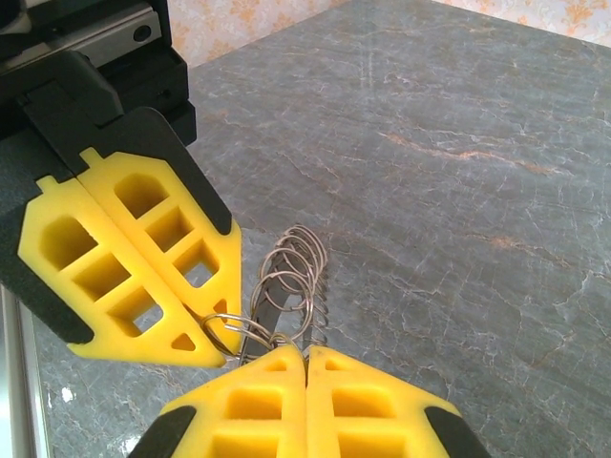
What's the range from the camera to the spot at pixel x=462, y=294? -> around 27.9 cm
I wonder if the spot at pixel x=347, y=149 is further away from the camera than the spot at pixel x=177, y=172. (Y/N) -> Y
Farther one, the spot at pixel x=289, y=28 or the spot at pixel x=199, y=222? -> the spot at pixel x=289, y=28
How far is the spot at pixel x=462, y=294 away from the spot at pixel x=347, y=149? -> around 20.4 cm
I want to know how far the spot at pixel x=425, y=331 is from the camera. -> around 26.5 cm
How far is it from the spot at pixel x=289, y=28 over to the spot at pixel x=533, y=358? -> around 63.4 cm
